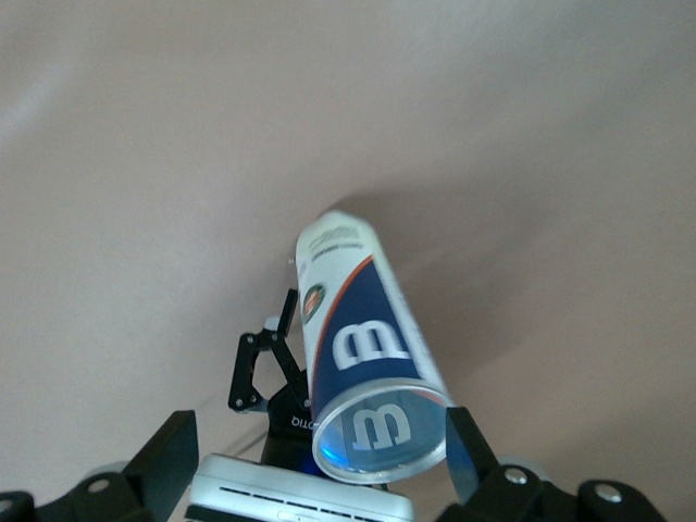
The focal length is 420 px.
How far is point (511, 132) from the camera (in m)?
0.349
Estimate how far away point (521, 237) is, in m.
0.382
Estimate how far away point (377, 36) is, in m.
0.329
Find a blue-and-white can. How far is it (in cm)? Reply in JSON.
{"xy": [377, 394], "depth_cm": 18.1}
